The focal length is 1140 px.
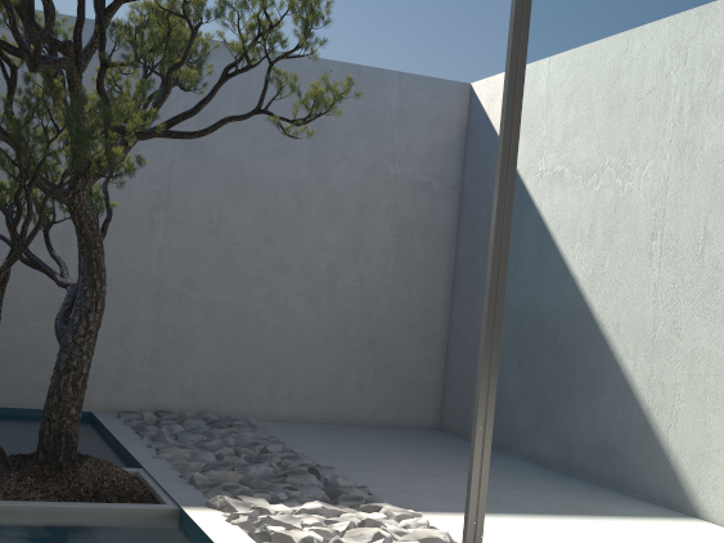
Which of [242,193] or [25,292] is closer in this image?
[25,292]

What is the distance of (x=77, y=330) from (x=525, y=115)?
9.94ft

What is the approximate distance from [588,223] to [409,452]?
193 inches

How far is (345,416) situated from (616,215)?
6.15m

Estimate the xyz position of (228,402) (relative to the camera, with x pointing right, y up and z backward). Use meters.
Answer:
(-0.99, -0.97, -8.40)

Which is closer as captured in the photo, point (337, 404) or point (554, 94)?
point (554, 94)

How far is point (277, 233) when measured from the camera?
8.52 metres

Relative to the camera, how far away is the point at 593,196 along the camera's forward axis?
2.72 meters

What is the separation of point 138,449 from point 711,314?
433 centimetres

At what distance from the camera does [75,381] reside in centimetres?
507

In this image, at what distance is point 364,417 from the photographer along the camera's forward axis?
877cm

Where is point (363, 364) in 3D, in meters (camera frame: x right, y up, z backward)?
(0.01, -0.72, -8.76)

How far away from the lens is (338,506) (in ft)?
17.0

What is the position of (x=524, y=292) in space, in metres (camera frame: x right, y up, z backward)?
(0.38, -0.05, -2.66)

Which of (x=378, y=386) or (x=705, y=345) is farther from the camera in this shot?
(x=378, y=386)

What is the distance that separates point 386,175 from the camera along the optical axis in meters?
8.81

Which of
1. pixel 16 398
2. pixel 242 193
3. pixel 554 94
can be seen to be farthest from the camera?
pixel 242 193

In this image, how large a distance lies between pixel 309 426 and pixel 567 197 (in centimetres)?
589

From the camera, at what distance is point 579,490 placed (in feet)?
8.90

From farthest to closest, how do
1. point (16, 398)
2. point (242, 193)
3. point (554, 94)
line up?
point (242, 193) → point (16, 398) → point (554, 94)

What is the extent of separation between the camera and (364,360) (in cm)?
876

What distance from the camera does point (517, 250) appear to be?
2649mm

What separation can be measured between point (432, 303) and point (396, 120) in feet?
4.77
